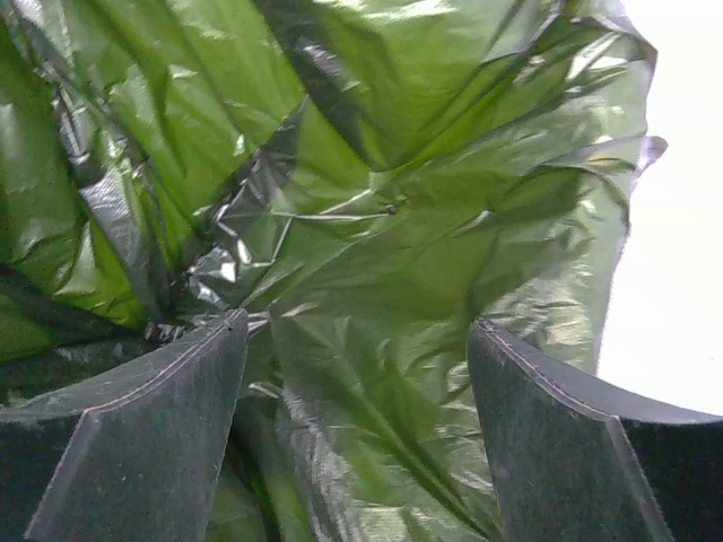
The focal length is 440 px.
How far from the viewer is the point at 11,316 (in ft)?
0.842

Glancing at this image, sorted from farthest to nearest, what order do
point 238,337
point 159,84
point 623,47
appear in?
point 159,84 → point 623,47 → point 238,337

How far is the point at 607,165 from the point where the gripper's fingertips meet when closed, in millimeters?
114

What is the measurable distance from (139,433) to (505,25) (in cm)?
18.4

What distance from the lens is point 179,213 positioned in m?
0.294

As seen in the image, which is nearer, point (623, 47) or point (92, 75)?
point (623, 47)

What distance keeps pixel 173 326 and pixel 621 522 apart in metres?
0.302

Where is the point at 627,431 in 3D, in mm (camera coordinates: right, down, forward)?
(37, 22, 61)

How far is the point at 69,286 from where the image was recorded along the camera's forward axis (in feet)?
0.863

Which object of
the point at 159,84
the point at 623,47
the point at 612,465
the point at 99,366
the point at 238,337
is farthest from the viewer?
the point at 99,366

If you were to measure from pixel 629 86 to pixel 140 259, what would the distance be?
0.276 metres

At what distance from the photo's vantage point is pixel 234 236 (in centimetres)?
30.6

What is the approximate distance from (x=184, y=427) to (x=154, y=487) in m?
0.016

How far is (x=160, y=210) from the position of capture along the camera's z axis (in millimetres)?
284

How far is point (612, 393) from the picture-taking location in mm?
84

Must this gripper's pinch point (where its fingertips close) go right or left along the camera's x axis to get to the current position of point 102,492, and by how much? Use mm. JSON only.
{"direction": "left", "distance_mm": 38}

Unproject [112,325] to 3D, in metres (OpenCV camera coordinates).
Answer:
(-0.166, 0.037, 0.291)

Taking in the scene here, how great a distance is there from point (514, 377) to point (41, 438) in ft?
0.300

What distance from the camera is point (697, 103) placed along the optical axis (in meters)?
0.423

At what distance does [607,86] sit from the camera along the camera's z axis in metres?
0.172

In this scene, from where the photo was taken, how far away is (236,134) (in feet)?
0.890

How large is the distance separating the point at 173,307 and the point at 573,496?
0.293 metres

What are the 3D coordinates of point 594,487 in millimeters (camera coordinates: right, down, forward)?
(37, 34, 69)

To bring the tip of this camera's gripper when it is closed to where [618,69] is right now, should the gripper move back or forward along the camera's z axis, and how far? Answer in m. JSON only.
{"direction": "forward", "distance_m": 0.022}

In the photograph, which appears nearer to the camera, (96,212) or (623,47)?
(623,47)

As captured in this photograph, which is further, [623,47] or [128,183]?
[128,183]

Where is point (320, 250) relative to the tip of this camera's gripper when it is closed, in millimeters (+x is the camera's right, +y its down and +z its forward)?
(-25, -31, 143)
